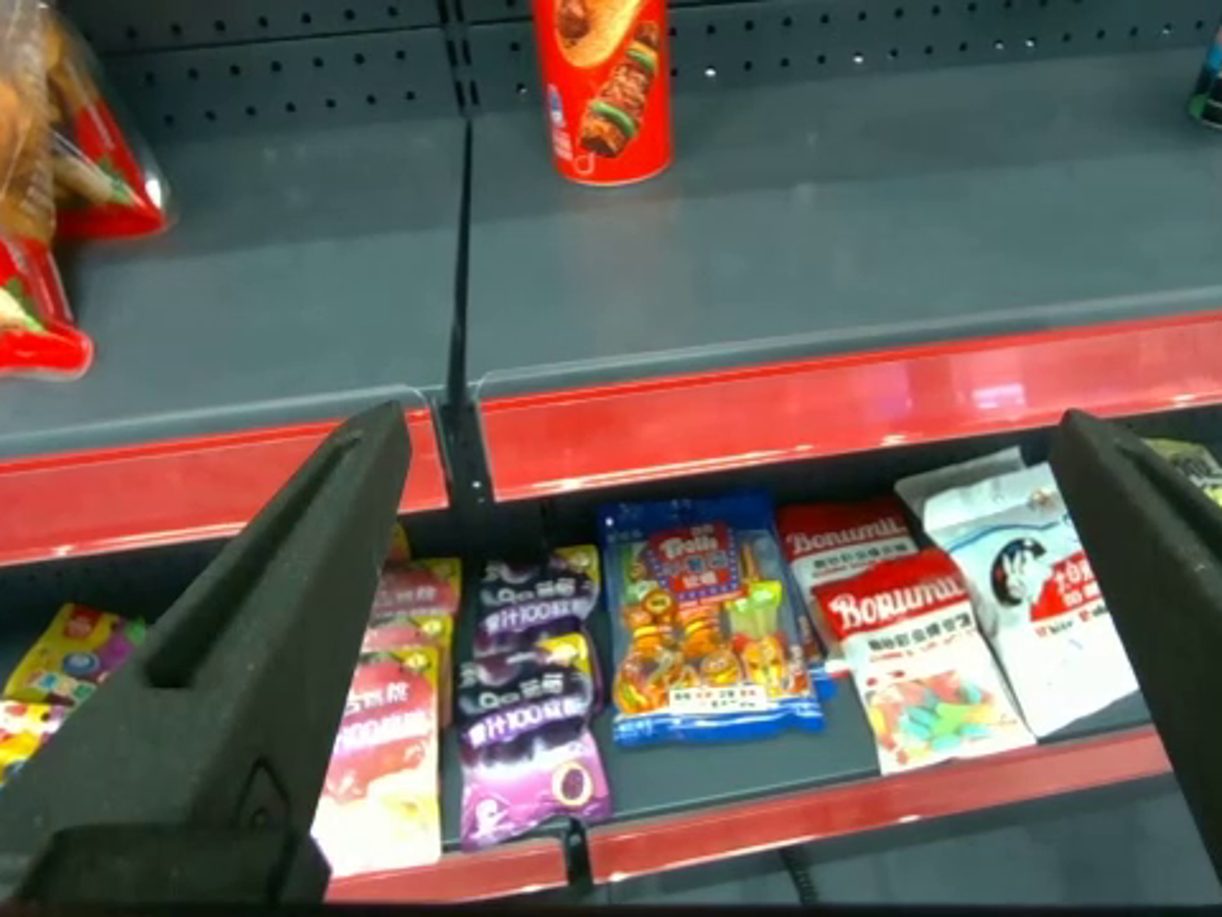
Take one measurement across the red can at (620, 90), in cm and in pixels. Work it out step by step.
Real size ~ 6.2 cm
Opposite edges: (546, 94), (668, 89)
Size in pixels = sqrt((668 - 546)**2 + (94 - 89)**2) = 122 px
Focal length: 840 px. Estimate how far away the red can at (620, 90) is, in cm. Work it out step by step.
Distance from the camera = focal length * real size / size in pixels = 840 * 6.2 / 122 = 42.7 cm
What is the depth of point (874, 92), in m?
0.529
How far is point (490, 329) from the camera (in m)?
0.347
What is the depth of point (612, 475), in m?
0.329
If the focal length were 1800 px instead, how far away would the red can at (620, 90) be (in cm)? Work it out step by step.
Distance from the camera = focal length * real size / size in pixels = 1800 * 6.2 / 122 = 91.5 cm
